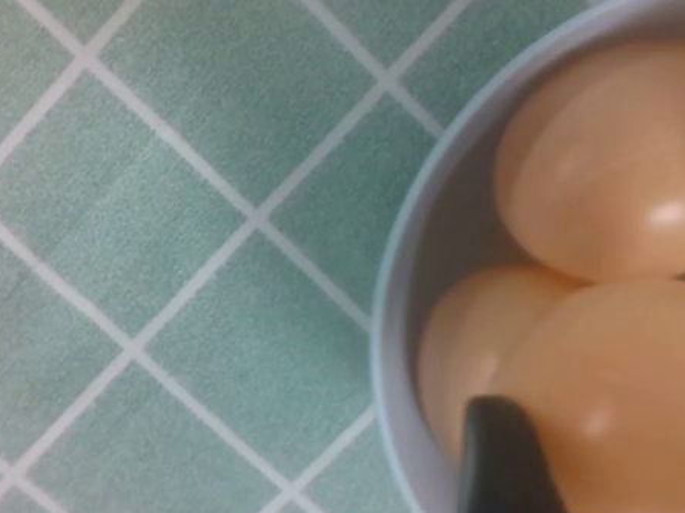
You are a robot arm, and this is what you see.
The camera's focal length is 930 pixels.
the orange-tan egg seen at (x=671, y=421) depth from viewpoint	11.3 centimeters.
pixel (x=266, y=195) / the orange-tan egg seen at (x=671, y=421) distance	10.9 centimeters.
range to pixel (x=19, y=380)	20.6 centimeters.
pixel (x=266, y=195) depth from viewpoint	20.1 centimeters.
